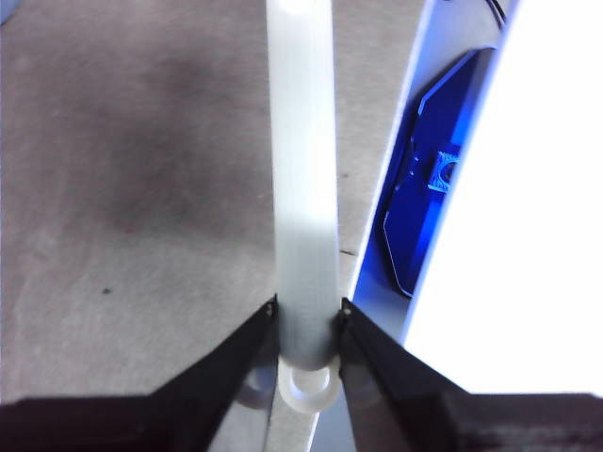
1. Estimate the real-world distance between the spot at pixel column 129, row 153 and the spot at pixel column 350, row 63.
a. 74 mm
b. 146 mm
b
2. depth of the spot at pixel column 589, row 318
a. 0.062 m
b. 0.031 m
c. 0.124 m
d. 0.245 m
d
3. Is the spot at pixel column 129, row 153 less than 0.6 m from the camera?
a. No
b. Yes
b
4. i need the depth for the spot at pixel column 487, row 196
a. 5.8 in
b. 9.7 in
b
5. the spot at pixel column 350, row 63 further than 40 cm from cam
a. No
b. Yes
a
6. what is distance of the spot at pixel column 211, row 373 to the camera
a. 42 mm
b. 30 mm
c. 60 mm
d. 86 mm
d
